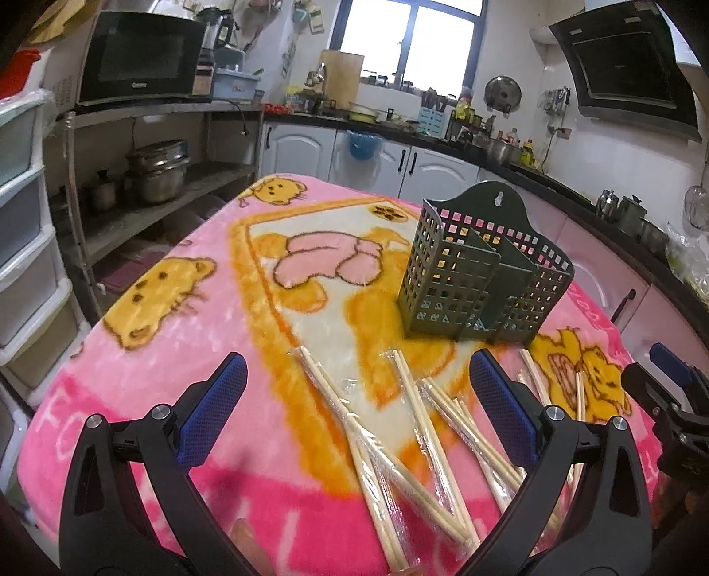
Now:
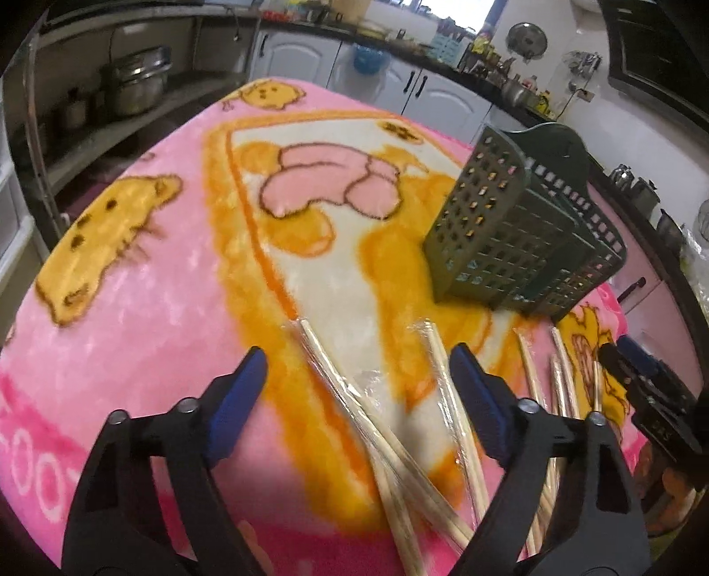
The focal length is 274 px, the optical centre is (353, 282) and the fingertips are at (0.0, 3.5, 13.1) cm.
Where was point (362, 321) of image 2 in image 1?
[345, 351]
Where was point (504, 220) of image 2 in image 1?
[437, 267]
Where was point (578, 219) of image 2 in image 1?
[519, 253]
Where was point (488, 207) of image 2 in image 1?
[427, 260]
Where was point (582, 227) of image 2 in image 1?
[522, 257]
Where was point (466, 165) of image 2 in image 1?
[416, 232]
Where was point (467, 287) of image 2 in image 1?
[427, 324]
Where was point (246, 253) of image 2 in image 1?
[265, 311]
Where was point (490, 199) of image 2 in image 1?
[427, 253]
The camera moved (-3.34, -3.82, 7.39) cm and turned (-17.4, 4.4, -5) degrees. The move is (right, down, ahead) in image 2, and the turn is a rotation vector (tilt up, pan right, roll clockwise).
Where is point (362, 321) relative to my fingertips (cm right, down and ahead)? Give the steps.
Same point in image 1: (345, 351)
Lens distortion: small
Corrected for the turn = (345, 351) rotated by (17.4, -4.4, 5) degrees = (322, 265)
Shift in y = 265 - 321 = -56 px
Pixels from centre = 265 - 282 = -17 px
Depth = (focal length * move down - pixels from centre * move ahead) / shift = (274 * (-3.82) - (-17) * 7.39) / (-56) = (-1046.68 - (-125.63)) / (-56) = -921.05 / (-56) = 16.4 cm
Right of the camera = (x - centre x) * depth / focal length = (362 - 353) * 16.4 / 274 = 0.5 cm
Down from the camera = (y - centre y) * depth / focal length = (321 - 282) * 16.4 / 274 = 2.3 cm
From the fingertips = (right, down, depth) - fingertips = (0.5, 2.3, 16.4) - (0.0, 3.5, 13.1) = (0.5, -1.2, 3.3) cm
Between the fingers? no
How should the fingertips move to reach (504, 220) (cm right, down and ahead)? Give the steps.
Same point in image 1: (437, 267)
Lens distortion: too large to triangulate
Depth by eye: about 14.2 cm
Right of the camera: about 9.0 cm
Down from the camera: about -3.6 cm
From the fingertips = (right, down, depth) - fingertips = (9.0, -3.6, 14.2) - (0.0, 3.5, 13.1) = (9.0, -7.1, 1.1) cm
Between the fingers? no
